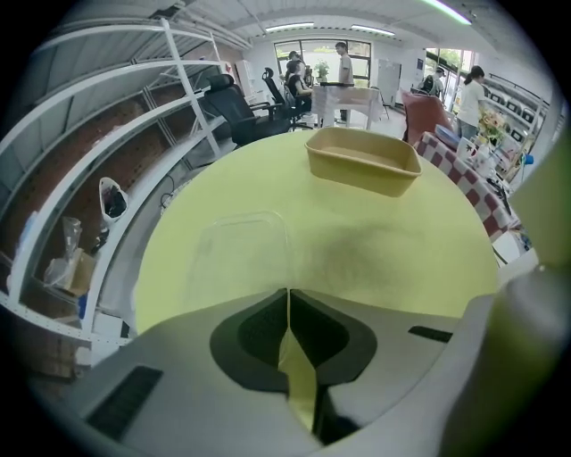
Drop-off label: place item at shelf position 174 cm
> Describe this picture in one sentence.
A gripper with dark fingertips reaches over a round table holding a tan container and a clear lid-like item, in a bright room with shelves, chairs and several people.
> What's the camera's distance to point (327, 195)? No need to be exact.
0.19 meters.
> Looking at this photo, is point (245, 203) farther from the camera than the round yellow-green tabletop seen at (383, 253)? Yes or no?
Yes.
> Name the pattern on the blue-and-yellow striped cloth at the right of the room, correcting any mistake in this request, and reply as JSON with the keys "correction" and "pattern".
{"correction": "The cloth is not blue-and-yellow striped; it is dark red and white.", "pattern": "checked"}
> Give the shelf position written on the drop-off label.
174 cm
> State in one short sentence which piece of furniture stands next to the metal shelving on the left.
A black office chair is next to the metal shelving.
